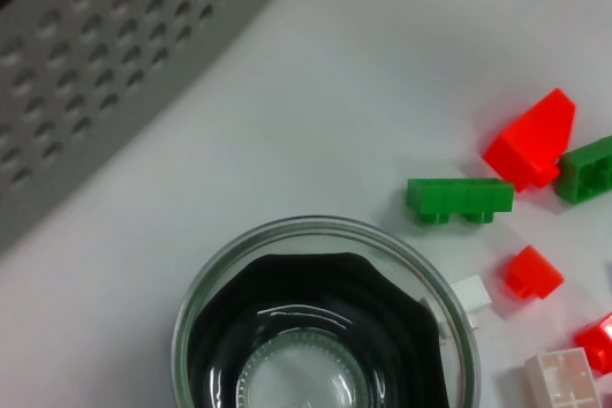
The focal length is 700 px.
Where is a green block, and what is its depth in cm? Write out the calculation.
Location: (460, 198)
Edge pixels: (406, 202), (513, 199)
Size in the image = √((513 − 406)² + (202 − 199)²) = 107 px
Actual size ≈ 3.4 cm
Depth = focal length × actual size / size in the image = 700 × 3.4 / 107 = 22.2 cm
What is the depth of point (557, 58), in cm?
26.6
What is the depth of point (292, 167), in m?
0.233
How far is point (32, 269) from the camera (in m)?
0.208
